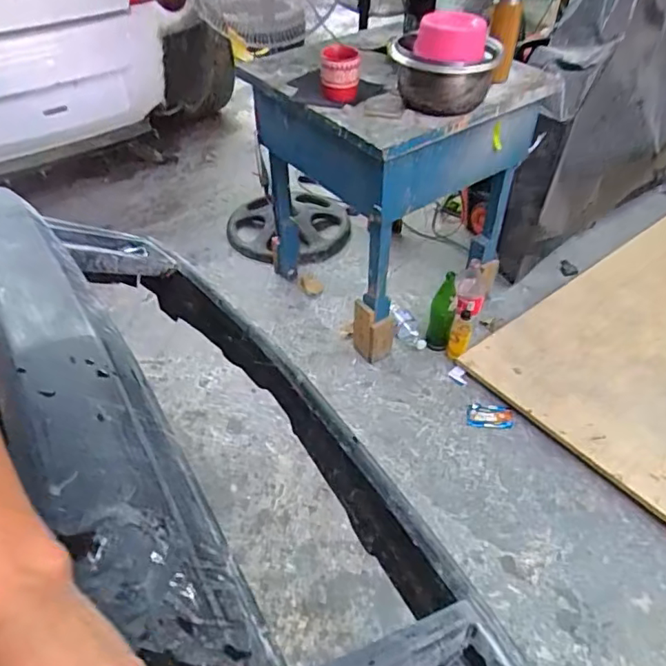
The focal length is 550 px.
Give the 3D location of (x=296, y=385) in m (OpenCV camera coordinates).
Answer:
(-0.046, 0.066, 0.692)

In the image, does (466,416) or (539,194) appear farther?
(539,194)

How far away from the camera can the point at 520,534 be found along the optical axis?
134.6cm

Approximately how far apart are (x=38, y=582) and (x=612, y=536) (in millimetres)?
1399

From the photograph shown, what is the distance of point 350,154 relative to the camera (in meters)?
1.302

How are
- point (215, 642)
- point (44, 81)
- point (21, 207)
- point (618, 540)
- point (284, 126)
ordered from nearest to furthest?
point (215, 642) < point (21, 207) < point (618, 540) < point (284, 126) < point (44, 81)

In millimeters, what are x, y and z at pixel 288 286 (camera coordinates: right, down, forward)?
(-160, -168, 1983)

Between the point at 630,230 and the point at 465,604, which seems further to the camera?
the point at 630,230

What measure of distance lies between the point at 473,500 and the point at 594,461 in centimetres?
33.7

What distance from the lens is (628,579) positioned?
50.36 inches

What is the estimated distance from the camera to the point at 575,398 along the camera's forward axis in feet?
5.135

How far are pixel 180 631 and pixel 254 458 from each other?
1.160m

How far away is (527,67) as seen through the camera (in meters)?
1.555

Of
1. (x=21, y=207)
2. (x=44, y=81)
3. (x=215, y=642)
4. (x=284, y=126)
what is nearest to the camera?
(x=215, y=642)

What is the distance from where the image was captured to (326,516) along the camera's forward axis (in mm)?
1371

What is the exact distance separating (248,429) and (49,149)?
1482mm

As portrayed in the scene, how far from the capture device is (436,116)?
4.226 ft

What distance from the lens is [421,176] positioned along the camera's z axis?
1.324 m

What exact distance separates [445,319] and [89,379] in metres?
1.322

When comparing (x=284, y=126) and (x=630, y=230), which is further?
(x=630, y=230)

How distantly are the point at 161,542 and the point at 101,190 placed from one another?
2.504 metres

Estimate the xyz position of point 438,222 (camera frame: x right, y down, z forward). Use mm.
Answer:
(459, -483, 2398)

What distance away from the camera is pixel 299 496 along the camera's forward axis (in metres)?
1.416
